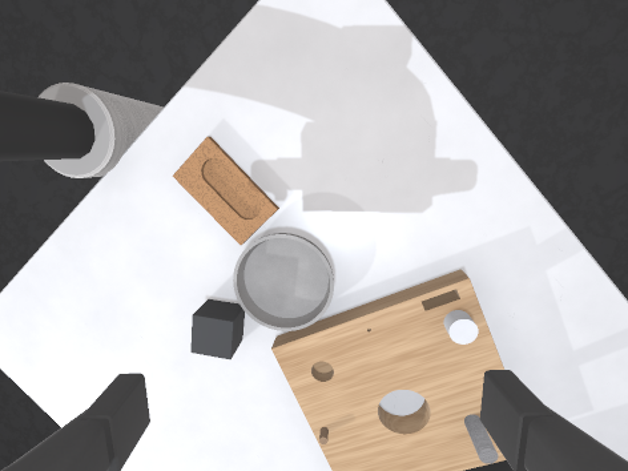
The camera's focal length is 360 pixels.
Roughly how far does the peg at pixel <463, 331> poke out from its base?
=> 1.9 cm.
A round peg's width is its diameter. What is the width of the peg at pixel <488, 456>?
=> 1.6 cm.
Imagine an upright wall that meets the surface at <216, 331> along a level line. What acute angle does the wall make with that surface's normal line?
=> 0°.
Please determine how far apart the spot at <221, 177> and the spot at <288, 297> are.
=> 14.0 cm.
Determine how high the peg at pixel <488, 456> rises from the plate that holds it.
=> 4.4 cm.
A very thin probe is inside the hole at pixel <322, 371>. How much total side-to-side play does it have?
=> 2.3 cm.
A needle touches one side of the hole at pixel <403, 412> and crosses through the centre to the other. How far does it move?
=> 5.2 cm.
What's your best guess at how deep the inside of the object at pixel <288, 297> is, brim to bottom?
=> 1.7 cm.
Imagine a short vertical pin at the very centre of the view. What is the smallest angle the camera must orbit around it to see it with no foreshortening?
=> 77°.
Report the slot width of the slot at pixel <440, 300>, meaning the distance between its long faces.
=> 1.0 cm.
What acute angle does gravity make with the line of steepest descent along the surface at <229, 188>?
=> 90°.
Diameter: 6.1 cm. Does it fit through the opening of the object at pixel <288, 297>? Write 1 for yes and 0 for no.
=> 1
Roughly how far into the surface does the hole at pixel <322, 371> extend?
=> 1.5 cm.
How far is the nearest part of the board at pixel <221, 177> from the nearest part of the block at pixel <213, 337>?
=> 6.8 cm.
